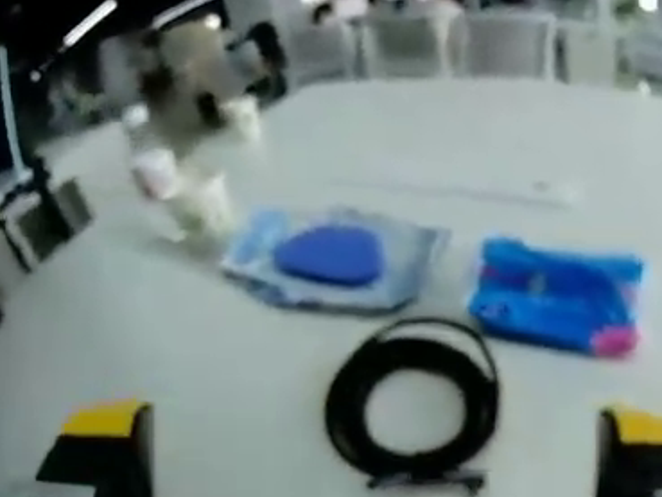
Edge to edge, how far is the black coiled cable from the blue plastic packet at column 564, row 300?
0.013 metres
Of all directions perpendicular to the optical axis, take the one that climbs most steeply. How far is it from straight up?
34 degrees
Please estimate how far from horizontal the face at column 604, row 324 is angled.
10 degrees
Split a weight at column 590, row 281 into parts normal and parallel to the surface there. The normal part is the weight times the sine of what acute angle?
44 degrees
